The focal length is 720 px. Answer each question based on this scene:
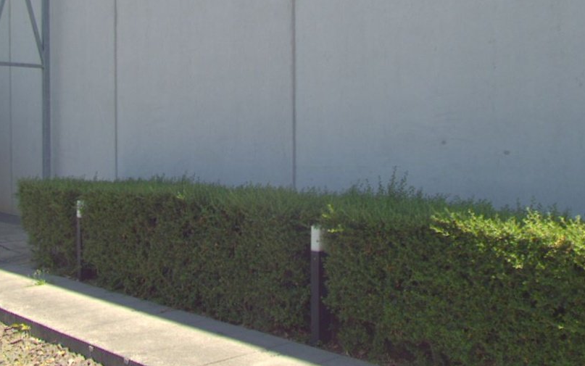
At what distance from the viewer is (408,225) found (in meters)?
4.05

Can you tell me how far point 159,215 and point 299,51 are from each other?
5.94 ft

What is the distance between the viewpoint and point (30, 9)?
31.5 ft

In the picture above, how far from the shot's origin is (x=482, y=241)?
147 inches

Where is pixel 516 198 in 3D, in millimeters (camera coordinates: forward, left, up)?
(4908, -1428, -94)

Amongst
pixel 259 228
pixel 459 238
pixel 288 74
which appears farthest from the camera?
pixel 288 74

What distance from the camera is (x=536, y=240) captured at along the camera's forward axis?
3564mm

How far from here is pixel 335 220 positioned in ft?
15.2

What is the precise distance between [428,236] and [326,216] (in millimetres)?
895

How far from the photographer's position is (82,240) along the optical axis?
6.43 meters

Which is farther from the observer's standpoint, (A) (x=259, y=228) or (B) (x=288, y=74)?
(B) (x=288, y=74)

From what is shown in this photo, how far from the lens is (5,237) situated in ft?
30.4

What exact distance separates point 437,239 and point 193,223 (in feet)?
6.53

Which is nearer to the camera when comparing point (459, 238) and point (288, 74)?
point (459, 238)

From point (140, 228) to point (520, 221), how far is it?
9.86ft

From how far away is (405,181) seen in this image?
5.48 metres

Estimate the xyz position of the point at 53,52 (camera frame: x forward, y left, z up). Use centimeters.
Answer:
(915, 316, 166)

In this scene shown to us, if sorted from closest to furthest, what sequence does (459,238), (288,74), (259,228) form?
1. (459,238)
2. (259,228)
3. (288,74)

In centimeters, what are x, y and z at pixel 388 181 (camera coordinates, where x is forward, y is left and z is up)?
(557, -70, 2)

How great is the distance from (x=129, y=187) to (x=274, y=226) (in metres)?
2.72

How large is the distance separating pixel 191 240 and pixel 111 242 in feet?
3.79

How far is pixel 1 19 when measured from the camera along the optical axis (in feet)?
33.5
